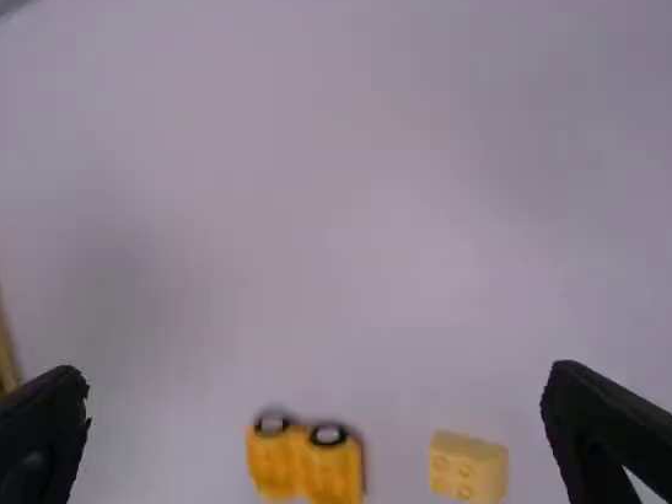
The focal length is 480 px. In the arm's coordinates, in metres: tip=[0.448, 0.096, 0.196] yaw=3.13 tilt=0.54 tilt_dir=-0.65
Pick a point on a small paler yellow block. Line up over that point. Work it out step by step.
Small paler yellow block: at (468, 468)
Going straight down, the gripper lands at: (480, 220)
Error right in the image ≈ 0.001 m
Error up in the image ≈ -0.161 m
Image right, in the arm's axes = (cos(yaw), sin(yaw)) = (cos(3.13), sin(3.13)) = (-1.000, 0.012)
Image up, in the arm's axes = (-sin(yaw), cos(yaw)) = (-0.012, -1.000)
Move = error right × image right + error up × image up = 0.001 × (-1.000, 0.012) + (-0.161) × (-0.012, -1.000) = (0.001, 0.161) m
New position = tip + move = (0.448, 0.096) + (0.001, 0.161) = (0.449, 0.257) m
Distance to move = √(0.001² + 0.161²) = 0.161 m
Lined up before the move (within 0.02 m)? 0.161 ≥ 0.02, so no
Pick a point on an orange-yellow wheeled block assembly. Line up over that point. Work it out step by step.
Orange-yellow wheeled block assembly: at (302, 462)
Going straight down, the gripper lands at: (480, 220)
Error right in the image ≈ -0.118 m
Error up in the image ≈ -0.188 m
Image right, in the arm's axes = (cos(yaw), sin(yaw)) = (cos(3.13), sin(3.13)) = (-1.000, 0.012)
Image up, in the arm's axes = (-sin(yaw), cos(yaw)) = (-0.012, -1.000)
Move = error right × image right + error up × image up = -0.118 × (-1.000, 0.012) + (-0.188) × (-0.012, -1.000) = (0.120, 0.187) m
New position = tip + move = (0.448, 0.096) + (0.120, 0.187) = (0.568, 0.283) m
Distance to move = √(0.120² + 0.187²) = 0.222 m
Lined up before the move (within 0.02 m)? 0.222 ≥ 0.02, so no
